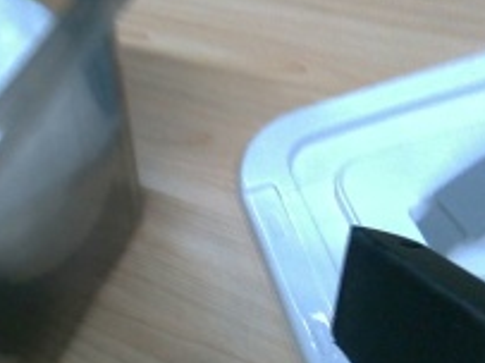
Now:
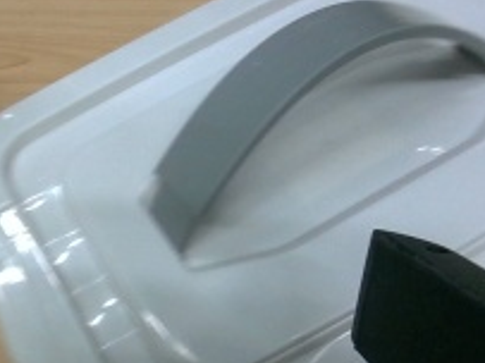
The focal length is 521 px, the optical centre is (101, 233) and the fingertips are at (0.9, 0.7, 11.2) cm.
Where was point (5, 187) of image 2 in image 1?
[290, 177]
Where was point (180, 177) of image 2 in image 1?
[458, 204]
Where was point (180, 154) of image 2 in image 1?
[465, 186]
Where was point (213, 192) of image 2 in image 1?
out of view
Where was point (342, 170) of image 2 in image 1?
out of view
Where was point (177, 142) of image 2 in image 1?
[464, 176]
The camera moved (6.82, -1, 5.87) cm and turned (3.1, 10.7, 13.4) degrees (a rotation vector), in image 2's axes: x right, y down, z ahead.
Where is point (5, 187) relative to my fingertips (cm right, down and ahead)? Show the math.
Same point in image 1: (290, 177)
Lens distortion: small
Corrected for the turn = (290, 177) rotated by (-3.1, -10.7, -13.4) degrees = (172, 178)
Shift in x = 172 - 5 = 167 px
Pixels from centre = 172 - 101 = 71 px
Depth = (focal length · move right - pixels from centre · move ahead) / shift = (521 · 6.82 - 71 · 5.87) / 167 = (3553.22 - 416.77) / 167 = 3136.45 / 167 = 18.8 cm
Right of the camera = (x - centre x) · depth / focal length = (5 - 101) · 18.8 / 521 = -3.5 cm
Down from the camera = (y - centre y) · depth / focal length = (187 - 233) · 18.8 / 521 = -1.7 cm
From the fingertips = (right, down, depth) - fingertips = (-3.5, -1.7, 18.8) - (0.9, 0.7, 11.2) = (-4.4, -2.4, 7.6) cm
Between the fingers? no
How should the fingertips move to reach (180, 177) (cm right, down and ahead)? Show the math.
Same point in image 1: (458, 204)
Lens distortion: small
Corrected for the turn = (458, 204) rotated by (-3.1, -10.7, -13.4) degrees = (318, 171)
Shift in x = 318 - 180 = 138 px
Pixels from centre = 318 - 101 = 217 px
Depth = (focal length · move right - pixels from centre · move ahead) / shift = (521 · 6.82 - 217 · 5.87) / 138 = (3553.22 - 1273.79) / 138 = 2279.43 / 138 = 16.5 cm
Right of the camera = (x - centre x) · depth / focal length = (180 - 101) · 16.5 / 521 = 2.5 cm
Down from the camera = (y - centre y) · depth / focal length = (177 - 233) · 16.5 / 521 = -1.8 cm
From the fingertips = (right, down, depth) - fingertips = (2.5, -1.8, 16.5) - (0.9, 0.7, 11.2) = (1.6, -2.5, 5.3) cm
Between the fingers? no
